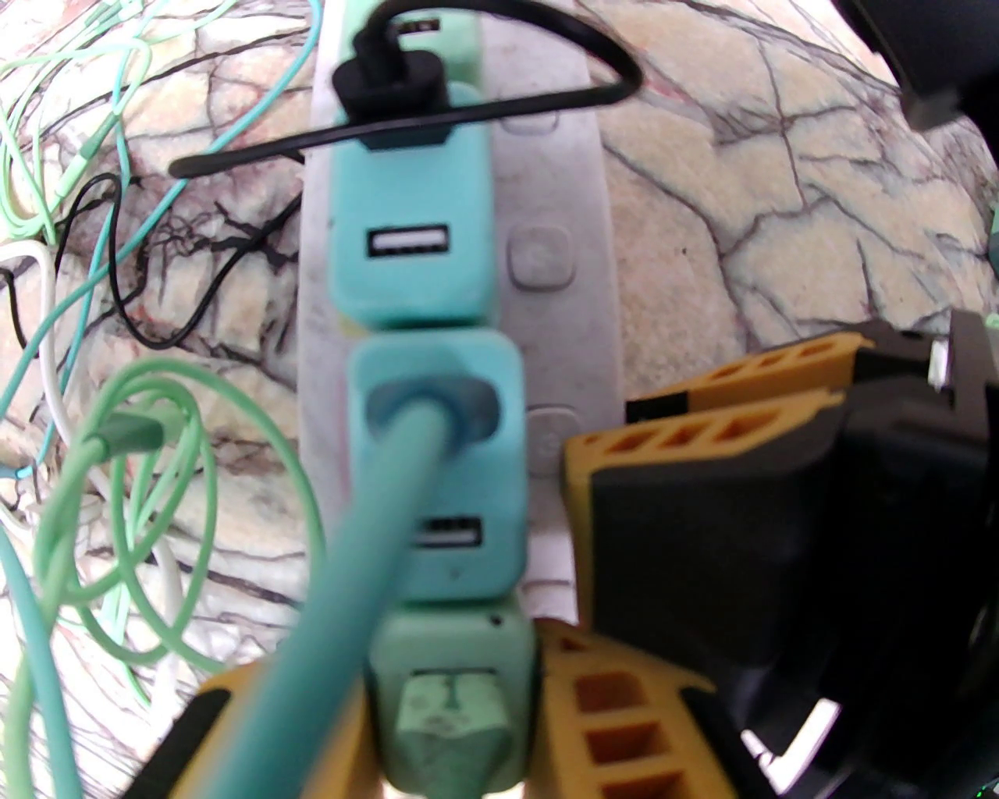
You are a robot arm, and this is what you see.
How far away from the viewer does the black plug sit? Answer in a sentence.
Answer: The estimated depth of the black plug from the camera is 60mm.
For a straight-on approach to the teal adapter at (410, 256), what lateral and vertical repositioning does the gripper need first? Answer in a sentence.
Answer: Lining up the fingers on the teal adapter at (410, 256) means moving them 1mm to the left and 65mm up.
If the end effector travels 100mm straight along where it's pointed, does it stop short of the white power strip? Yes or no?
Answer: No.
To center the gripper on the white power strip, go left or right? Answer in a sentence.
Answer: The white power strip lies to the gripper's right.
